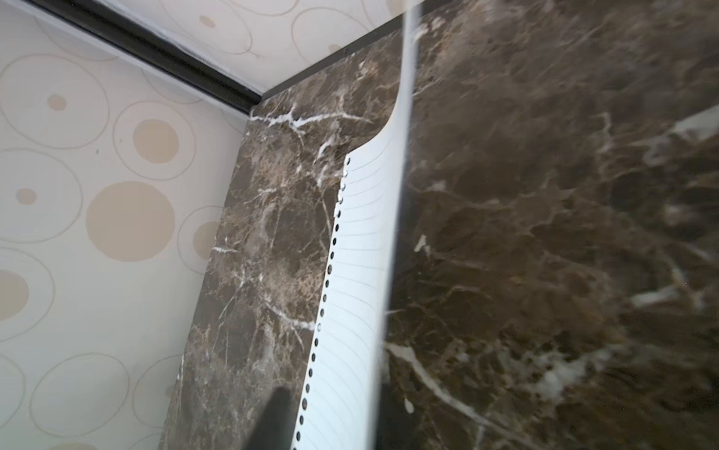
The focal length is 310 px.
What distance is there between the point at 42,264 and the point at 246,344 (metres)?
0.296 m

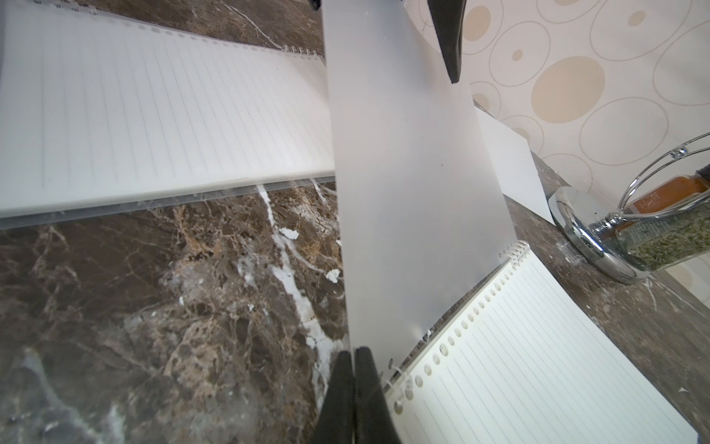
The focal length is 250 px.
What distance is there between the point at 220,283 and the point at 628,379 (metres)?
0.330 m

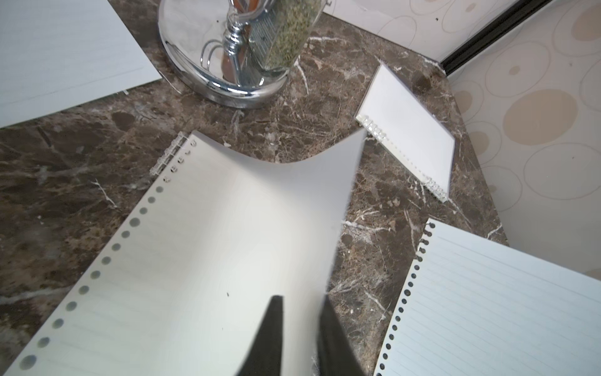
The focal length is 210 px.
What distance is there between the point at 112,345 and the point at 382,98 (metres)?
0.410 m

